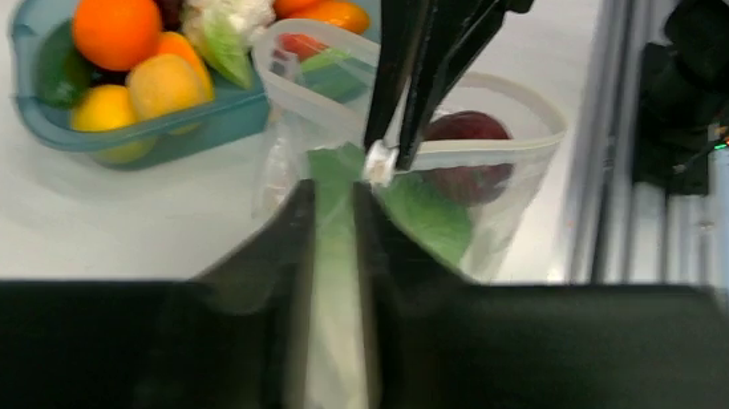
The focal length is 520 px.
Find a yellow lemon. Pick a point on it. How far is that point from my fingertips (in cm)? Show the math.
Where the fingertips would meet: at (337, 197), depth ~ 14.9 cm
Yellow lemon: at (163, 84), depth ~ 42.0 cm
Forward = object depth - fingertip depth = 42.0 - 14.9 = 27.1 cm
Right of the fingertips ~ -14.5 cm
Down from the fingertips ~ -5.6 cm
Total distance = sqrt(forward**2 + right**2 + down**2) = sqrt(27.1**2 + (-14.5)**2 + (-5.6)**2) = 31.2 cm
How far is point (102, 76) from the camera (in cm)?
48.1
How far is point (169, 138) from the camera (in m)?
0.46
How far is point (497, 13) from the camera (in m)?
0.20
